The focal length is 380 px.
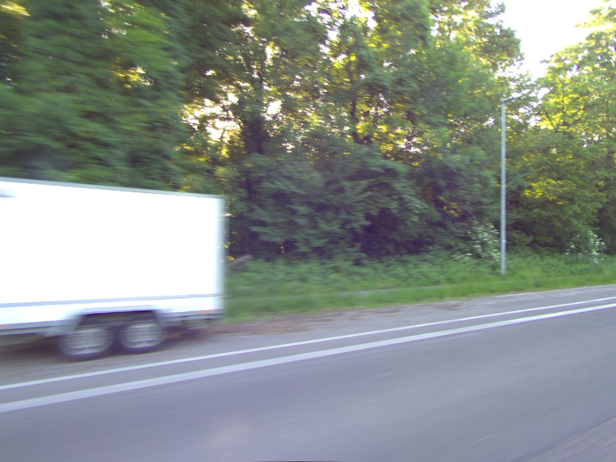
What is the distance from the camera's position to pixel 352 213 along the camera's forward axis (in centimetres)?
1614

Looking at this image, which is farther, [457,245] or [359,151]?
[457,245]

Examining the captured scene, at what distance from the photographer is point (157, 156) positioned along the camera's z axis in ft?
43.1

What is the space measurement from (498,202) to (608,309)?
14151mm

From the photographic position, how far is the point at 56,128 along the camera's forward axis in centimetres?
909

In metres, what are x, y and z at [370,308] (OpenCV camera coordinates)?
(1.47, 1.76, 9.00)

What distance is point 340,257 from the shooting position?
15913 mm

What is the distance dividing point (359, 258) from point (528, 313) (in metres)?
11.3

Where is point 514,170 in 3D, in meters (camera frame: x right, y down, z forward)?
(12.50, -3.54, 23.23)

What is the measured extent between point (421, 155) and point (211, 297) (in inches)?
575

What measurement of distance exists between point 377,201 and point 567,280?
813 centimetres

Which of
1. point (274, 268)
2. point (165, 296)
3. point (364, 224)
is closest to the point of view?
point (165, 296)

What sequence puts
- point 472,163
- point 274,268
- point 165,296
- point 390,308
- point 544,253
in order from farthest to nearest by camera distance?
1. point 544,253
2. point 472,163
3. point 274,268
4. point 390,308
5. point 165,296

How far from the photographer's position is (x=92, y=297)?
16.9 feet

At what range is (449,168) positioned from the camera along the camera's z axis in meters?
18.5

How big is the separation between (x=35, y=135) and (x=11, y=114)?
571 mm

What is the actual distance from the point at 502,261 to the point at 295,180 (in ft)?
40.5

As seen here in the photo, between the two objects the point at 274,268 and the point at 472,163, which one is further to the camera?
the point at 472,163

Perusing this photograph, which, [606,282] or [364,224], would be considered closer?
[606,282]

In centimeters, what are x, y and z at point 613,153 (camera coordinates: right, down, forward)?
(2108, -513, 2660)

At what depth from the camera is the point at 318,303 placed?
30.2 ft

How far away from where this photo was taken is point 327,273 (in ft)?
48.9

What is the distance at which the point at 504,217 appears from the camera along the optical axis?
22.8m
